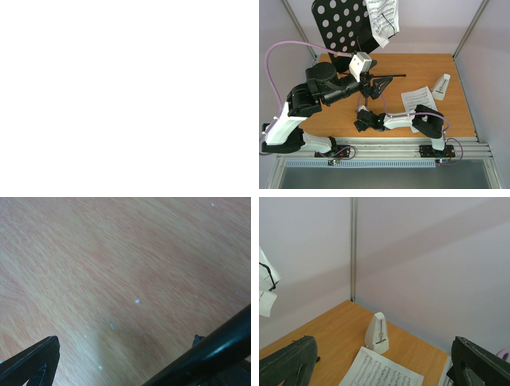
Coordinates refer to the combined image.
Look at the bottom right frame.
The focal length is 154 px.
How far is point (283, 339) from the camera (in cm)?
73.3
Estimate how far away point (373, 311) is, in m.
1.046
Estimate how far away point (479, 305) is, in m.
0.649
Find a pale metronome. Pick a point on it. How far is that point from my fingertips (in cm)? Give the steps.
Where the fingertips would meet: pixel (384, 345), depth ≈ 9.5 cm
Pale metronome: pixel (378, 333), depth ≈ 68.1 cm
Ahead = object depth - fingertip depth = 68.1 - 9.5 = 58.6 cm
Right of the fingertips ≈ -2.4 cm
Down from the fingertips ≈ 15.7 cm
Total distance = sqrt(ahead^2 + right^2 + down^2) = sqrt(58.6^2 + (-2.4)^2 + 15.7^2) = 60.7 cm
